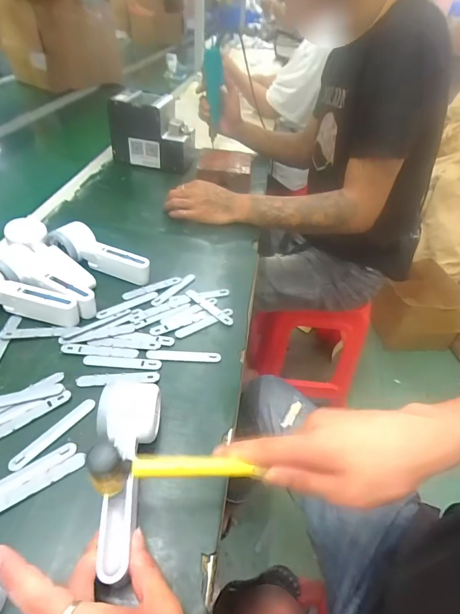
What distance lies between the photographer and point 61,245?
0.540 meters

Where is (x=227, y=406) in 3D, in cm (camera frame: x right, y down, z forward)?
(-0.3, 11.6, 40.4)

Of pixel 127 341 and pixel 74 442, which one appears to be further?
pixel 127 341

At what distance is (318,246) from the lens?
0.892m

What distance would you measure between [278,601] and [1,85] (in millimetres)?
1911

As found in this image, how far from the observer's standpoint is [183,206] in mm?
685

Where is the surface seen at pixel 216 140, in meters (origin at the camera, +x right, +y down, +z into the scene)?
(-0.039, -0.465, 0.970)

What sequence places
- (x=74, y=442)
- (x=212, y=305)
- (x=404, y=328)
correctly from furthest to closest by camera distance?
1. (x=404, y=328)
2. (x=212, y=305)
3. (x=74, y=442)

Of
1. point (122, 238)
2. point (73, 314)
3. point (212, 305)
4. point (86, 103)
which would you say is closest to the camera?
point (73, 314)

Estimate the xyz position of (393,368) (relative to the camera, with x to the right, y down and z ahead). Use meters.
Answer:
(0.648, 0.242, 1.382)

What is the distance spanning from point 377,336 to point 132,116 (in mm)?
1165

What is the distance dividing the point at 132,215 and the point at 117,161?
23.1 centimetres

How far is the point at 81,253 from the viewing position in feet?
1.806

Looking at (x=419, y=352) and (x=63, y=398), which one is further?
(x=419, y=352)

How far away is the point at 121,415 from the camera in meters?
0.347

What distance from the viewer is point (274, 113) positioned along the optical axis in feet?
4.384

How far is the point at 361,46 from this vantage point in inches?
28.07

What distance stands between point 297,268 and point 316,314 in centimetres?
18.1

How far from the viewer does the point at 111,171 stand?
2.711 feet

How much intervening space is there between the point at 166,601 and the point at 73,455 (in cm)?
16.3

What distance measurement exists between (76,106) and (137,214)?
0.835 metres

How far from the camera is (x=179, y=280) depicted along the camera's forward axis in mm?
561

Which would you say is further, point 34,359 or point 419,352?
point 419,352
